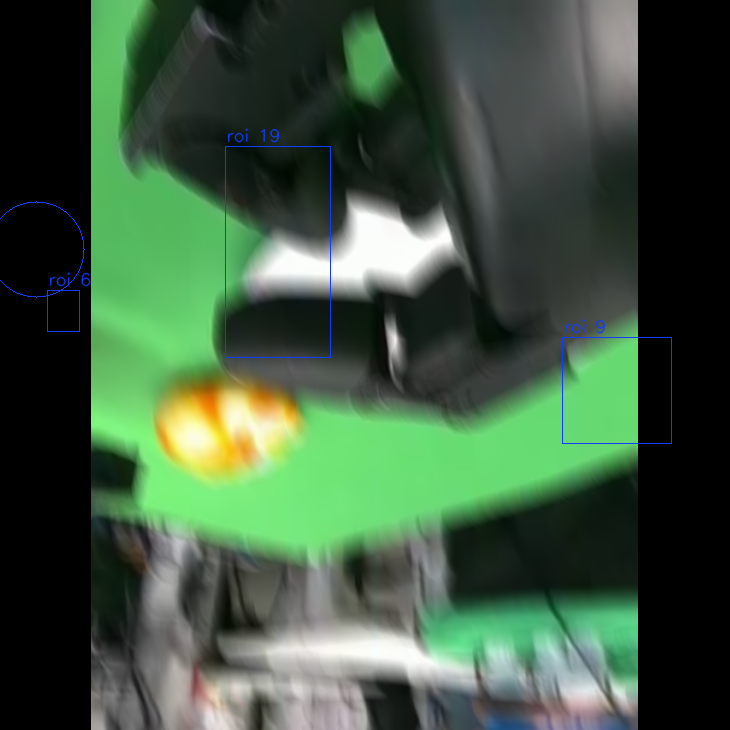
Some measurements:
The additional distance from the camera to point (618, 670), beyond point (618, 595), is 0.29 m.
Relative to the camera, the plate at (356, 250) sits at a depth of 0.30 m.
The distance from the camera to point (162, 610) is 2.88 m.
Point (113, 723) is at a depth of 2.98 m.
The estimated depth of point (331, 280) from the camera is 0.32 m.
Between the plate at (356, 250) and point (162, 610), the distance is 3.05 m.
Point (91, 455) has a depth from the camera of 0.32 m.
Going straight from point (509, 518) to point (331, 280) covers 0.81 m.
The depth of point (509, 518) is 1.01 m.
